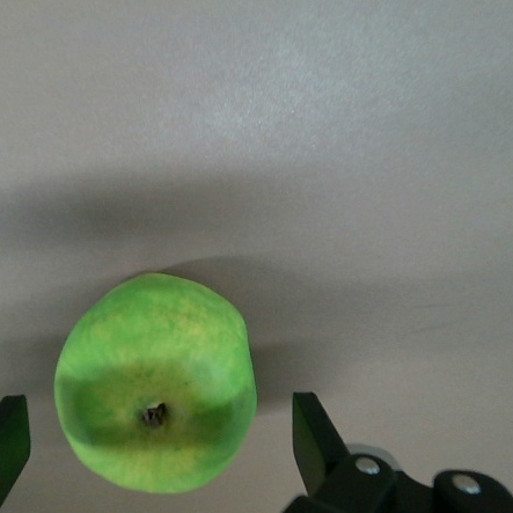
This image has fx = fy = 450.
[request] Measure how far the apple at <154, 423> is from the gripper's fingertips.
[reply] roughly 1.5 cm
